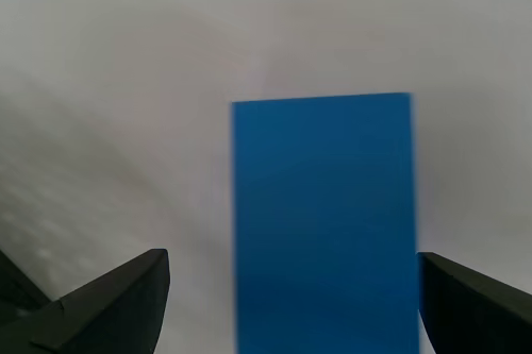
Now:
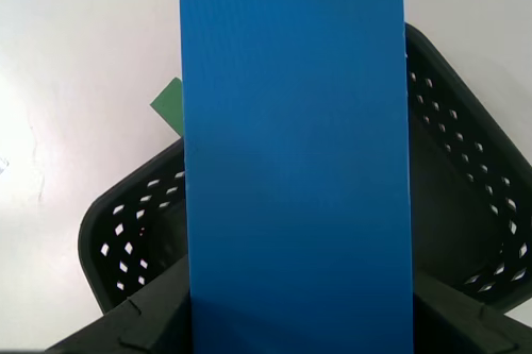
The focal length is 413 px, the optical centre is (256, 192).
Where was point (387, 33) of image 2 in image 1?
moved
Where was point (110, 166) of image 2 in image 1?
out of view
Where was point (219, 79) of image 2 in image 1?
moved
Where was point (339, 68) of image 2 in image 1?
moved
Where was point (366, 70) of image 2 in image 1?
moved
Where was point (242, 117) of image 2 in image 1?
moved
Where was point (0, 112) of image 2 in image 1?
out of view
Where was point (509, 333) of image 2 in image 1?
on the gripper
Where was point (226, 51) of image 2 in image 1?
moved
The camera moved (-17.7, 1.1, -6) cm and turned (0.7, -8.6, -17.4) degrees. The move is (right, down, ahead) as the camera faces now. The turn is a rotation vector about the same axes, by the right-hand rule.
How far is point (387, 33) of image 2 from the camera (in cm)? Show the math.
Same point in image 1: it moved, so can't triangulate
Depth by eye ≈ 7.3 cm
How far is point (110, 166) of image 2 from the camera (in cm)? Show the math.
Same point in image 1: out of view, so can't triangulate
Depth by eye ≈ 26.3 cm
